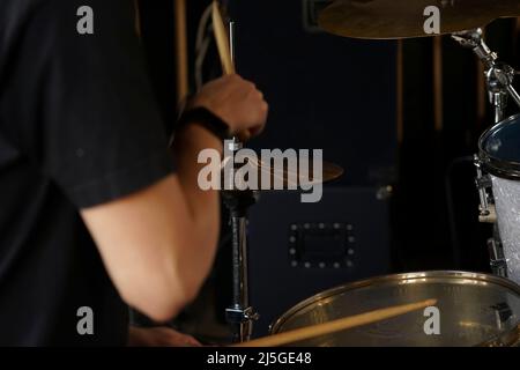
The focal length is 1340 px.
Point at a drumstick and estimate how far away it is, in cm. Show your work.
Position in the image: (336, 325)
Endpoints: (232, 346), (436, 302)
Size in pixels = √((436 - 232)² + (346 - 302)²) = 209 px
Actual size ≈ 26.2 cm
Depth = focal length · actual size / size in pixels = 1340 · 26.2 / 209 = 168.0 cm
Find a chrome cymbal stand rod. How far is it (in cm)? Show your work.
Position in the image: (239, 248)
Endpoints: (232, 23), (242, 340)
Size in pixels = √((242 - 232)² + (340 - 23)²) = 317 px
Actual size ≈ 53.0 cm
Depth = focal length · actual size / size in pixels = 1340 · 53.0 / 317 = 224.0 cm
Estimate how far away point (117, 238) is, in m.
1.448
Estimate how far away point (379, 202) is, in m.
3.285
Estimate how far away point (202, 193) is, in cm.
155.8
